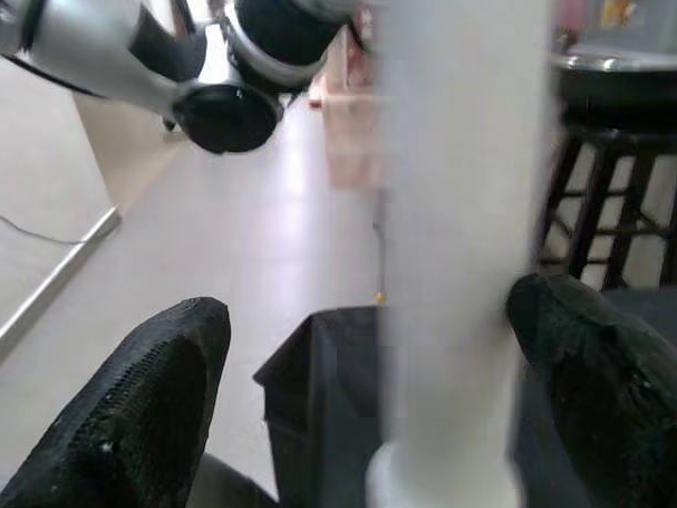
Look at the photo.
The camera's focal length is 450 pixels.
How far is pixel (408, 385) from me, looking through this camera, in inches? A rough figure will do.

Approximately 4 in.

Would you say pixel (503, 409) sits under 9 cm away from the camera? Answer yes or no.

no

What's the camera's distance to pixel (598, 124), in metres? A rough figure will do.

Approximately 0.90 m.

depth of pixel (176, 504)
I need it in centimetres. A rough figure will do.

7 cm, roughly.

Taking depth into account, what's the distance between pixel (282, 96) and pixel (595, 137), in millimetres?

Looks like 816 mm.

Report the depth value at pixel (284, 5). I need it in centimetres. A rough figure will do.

It's about 25 cm away.

